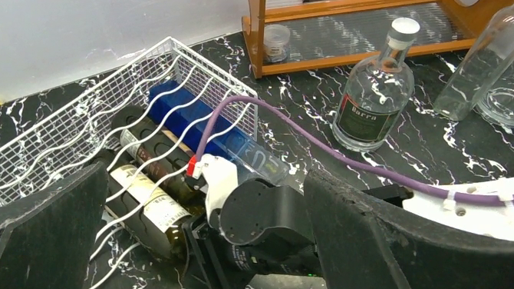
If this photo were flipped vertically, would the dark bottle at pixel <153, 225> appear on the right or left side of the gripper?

Left

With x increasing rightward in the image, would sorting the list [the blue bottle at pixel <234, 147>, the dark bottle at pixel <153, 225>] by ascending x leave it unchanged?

No

